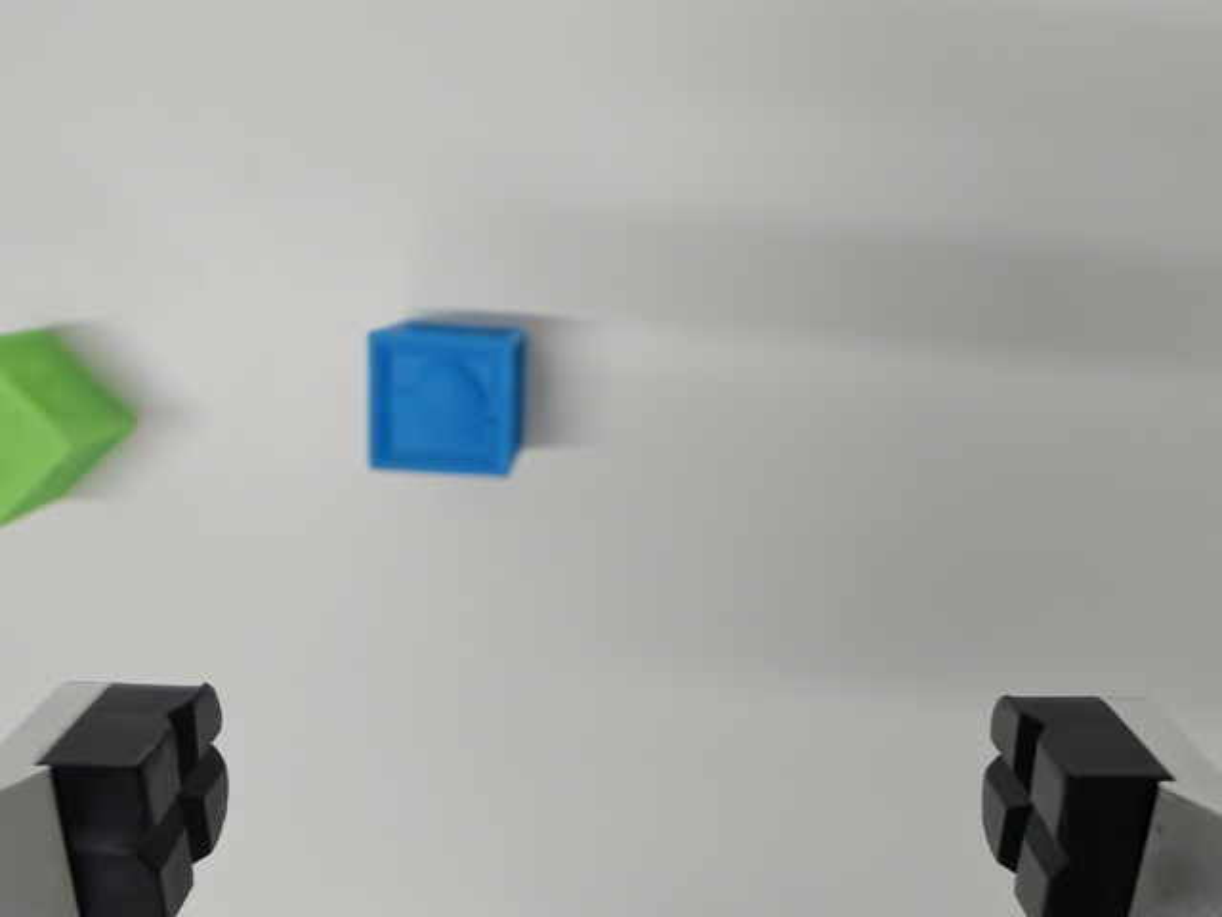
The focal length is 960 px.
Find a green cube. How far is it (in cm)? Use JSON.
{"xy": [62, 421], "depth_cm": 37.3}
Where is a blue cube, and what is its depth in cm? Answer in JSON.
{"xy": [443, 381], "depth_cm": 36.6}
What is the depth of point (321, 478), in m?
0.424
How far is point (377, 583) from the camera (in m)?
0.433
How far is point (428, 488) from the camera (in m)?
0.425
